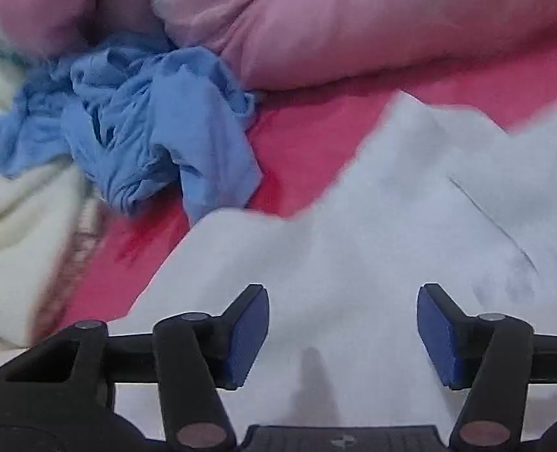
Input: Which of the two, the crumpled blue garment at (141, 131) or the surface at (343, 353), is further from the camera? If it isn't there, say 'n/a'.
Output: I think the crumpled blue garment at (141, 131).
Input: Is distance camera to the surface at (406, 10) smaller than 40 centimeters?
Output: Yes
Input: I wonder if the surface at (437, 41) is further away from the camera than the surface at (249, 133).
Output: No
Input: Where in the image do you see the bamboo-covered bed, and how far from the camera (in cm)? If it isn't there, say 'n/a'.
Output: n/a
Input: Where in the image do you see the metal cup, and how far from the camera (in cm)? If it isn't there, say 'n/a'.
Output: n/a
